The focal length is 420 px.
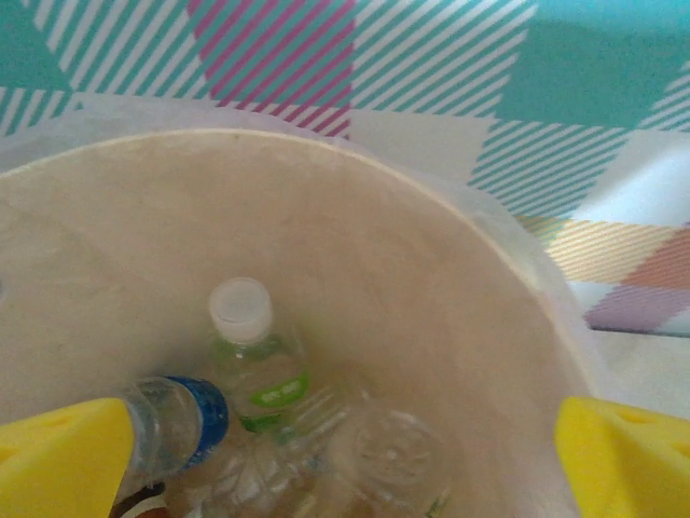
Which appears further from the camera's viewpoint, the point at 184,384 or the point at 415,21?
the point at 184,384

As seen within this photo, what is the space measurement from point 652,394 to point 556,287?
39.6 cm

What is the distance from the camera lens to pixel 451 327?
179 millimetres

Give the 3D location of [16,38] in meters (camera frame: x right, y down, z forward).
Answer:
(-0.182, -0.126, 0.238)

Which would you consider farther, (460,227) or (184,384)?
(184,384)

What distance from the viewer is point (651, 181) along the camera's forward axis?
0.290m

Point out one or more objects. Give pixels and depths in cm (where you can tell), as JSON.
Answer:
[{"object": "clear bottle", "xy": [397, 454]}, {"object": "blue-labelled bottle", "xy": [178, 414]}, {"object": "bin", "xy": [431, 215], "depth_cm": 15.7}, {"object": "green label", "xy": [279, 392], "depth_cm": 27.1}]

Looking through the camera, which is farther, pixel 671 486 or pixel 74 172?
pixel 74 172

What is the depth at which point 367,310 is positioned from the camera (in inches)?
9.07

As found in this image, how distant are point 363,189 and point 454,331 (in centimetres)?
7.0

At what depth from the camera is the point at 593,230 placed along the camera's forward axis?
13.29 inches

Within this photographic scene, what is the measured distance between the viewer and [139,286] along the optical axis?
228 mm

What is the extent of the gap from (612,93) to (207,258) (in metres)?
0.244

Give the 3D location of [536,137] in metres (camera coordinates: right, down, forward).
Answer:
(0.125, -0.078, 0.267)

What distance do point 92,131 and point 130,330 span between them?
0.391 ft

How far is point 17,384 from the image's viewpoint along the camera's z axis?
0.205 meters

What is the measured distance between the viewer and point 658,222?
324 millimetres

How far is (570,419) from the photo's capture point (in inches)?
3.48
